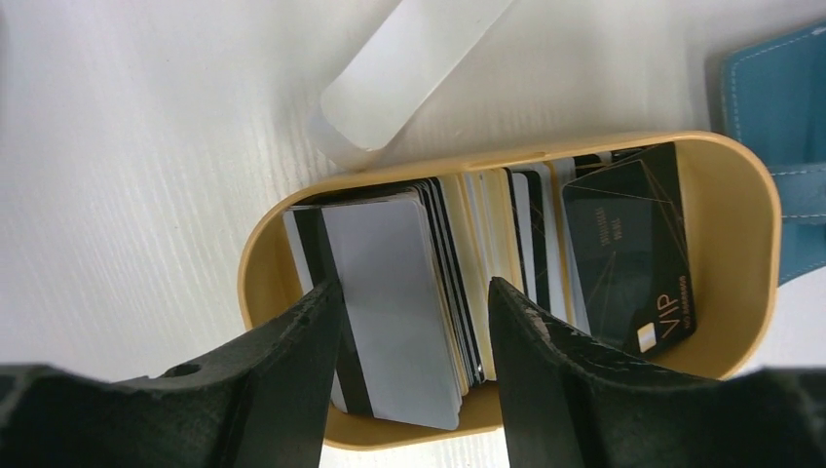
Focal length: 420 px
[request] To come at the black VIP card located at 623,254 from its side facing the gripper, should you approach it from its left or right, in the camera's view?
[reply] Left
[request] Seen from the wrist camera, if a straight sideways move brings the gripper against the black VIP card located at 623,254, which side of the black VIP card located at 623,254, right or left, stays untouched?
[reply] Right
[request] If the photo were flipped horizontally, which side would the tan oval tray located at 741,224 be on, left or right?
[reply] Left
[request] Would taping a card over the left half of the image leave the tan oval tray located at 741,224 mostly uncovered?
[reply] Yes
